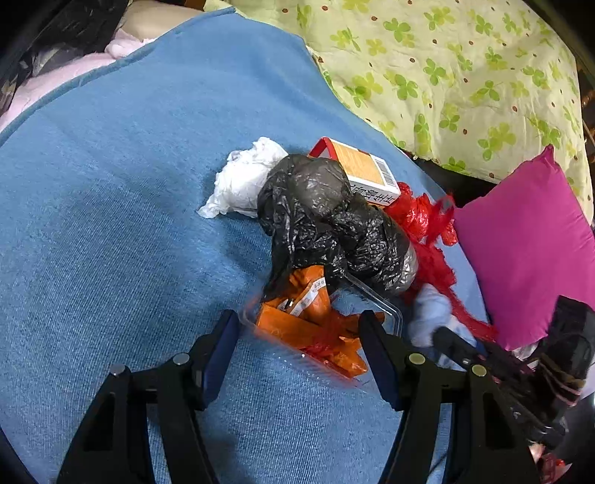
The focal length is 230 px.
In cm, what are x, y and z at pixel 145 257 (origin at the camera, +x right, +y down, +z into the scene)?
(-8.2, 0.2, 10.5)

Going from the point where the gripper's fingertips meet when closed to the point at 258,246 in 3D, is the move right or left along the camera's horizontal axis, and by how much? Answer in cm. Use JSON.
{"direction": "left", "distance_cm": 2.5}

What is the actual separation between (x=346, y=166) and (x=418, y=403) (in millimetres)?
158

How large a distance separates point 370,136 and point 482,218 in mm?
297

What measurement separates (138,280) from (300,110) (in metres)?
0.305

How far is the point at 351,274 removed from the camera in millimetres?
122

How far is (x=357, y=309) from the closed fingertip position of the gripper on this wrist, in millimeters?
55

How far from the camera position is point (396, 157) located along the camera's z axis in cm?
41.4

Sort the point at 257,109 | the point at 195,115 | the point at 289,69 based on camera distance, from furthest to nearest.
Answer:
the point at 289,69 → the point at 257,109 → the point at 195,115

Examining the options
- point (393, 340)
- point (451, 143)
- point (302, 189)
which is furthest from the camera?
point (451, 143)

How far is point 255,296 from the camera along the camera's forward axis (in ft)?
0.432

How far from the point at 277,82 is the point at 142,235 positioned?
0.318 metres

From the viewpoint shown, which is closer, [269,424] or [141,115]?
[269,424]

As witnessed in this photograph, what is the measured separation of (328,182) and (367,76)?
0.640 metres

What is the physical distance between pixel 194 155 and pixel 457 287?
14.56 inches

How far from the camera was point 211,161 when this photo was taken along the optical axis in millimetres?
159

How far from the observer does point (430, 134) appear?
1.993 feet

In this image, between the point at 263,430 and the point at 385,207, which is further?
the point at 385,207

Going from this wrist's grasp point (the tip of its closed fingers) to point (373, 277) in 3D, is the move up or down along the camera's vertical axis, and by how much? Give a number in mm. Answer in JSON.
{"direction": "up", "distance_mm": 22}

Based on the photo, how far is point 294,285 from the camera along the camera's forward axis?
0.115 m

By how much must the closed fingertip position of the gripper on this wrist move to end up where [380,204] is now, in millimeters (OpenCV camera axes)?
(81, -83, 74)

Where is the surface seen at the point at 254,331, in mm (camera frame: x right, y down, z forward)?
(-24, 42, 120)

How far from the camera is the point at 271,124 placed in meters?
0.227

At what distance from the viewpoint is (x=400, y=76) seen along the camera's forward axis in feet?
1.707

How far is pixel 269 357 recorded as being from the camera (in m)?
0.117

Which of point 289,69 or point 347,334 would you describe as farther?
point 289,69

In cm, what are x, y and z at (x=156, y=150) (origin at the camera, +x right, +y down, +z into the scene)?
(-10.6, -7.9, 13.5)
